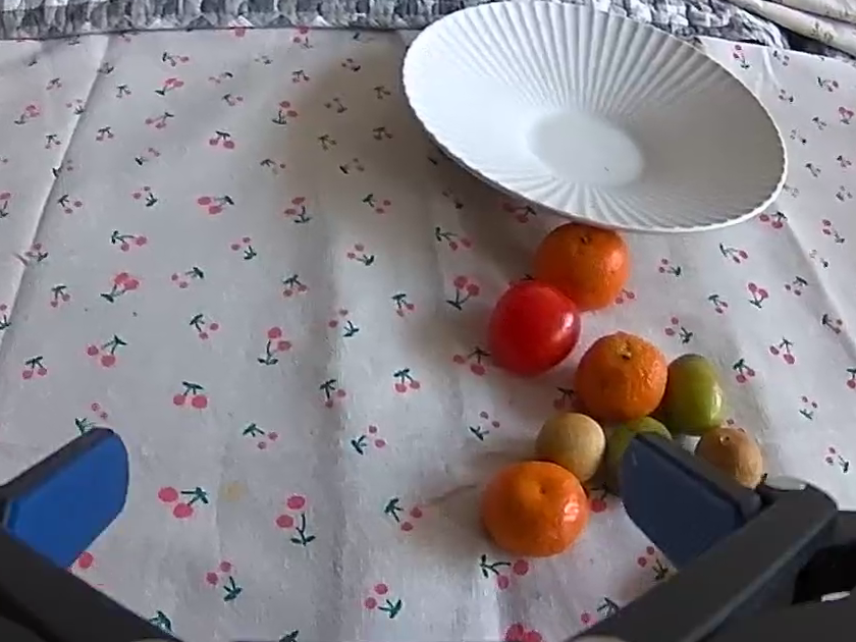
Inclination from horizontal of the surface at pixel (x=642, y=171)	14 degrees
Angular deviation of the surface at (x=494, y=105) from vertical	66 degrees
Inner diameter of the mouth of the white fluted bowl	19.6 cm
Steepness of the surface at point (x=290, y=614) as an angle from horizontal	0 degrees
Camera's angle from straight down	40 degrees
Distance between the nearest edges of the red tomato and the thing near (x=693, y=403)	4.1 cm
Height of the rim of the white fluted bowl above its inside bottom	3.4 cm
